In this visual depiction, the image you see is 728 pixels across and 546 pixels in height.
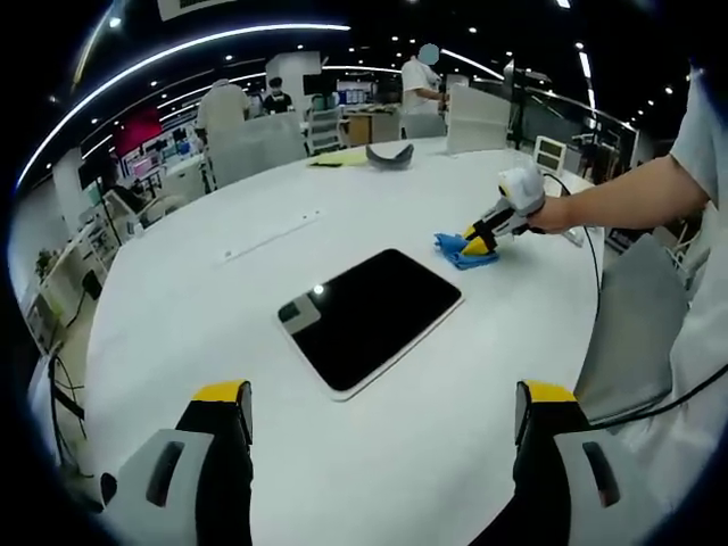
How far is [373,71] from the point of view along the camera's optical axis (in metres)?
4.332

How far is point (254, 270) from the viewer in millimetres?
399

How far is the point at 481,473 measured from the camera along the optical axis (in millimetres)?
164

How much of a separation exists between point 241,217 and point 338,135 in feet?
8.991

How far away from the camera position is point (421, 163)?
868 millimetres

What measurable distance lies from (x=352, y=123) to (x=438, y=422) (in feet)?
15.482

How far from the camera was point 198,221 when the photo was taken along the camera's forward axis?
0.585 metres

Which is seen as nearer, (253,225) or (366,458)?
(366,458)

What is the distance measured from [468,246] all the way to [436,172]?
50.3cm

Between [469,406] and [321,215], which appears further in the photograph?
[321,215]

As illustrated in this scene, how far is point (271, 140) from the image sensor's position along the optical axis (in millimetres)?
903

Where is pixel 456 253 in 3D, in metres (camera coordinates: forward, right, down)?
(0.405, 0.137, -0.045)

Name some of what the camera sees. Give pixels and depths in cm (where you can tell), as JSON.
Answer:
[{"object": "mirror", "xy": [372, 317]}, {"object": "white table", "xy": [171, 307], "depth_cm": 32.6}, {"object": "blue cleaning cloth", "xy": [456, 254], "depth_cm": 40.4}]

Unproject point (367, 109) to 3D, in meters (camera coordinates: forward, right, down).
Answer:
(4.166, -0.211, -3.546)

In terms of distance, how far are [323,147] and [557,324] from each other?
310.1 cm

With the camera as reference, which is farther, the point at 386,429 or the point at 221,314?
the point at 221,314

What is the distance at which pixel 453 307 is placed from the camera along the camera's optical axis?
325mm

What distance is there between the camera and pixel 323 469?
0.579 ft
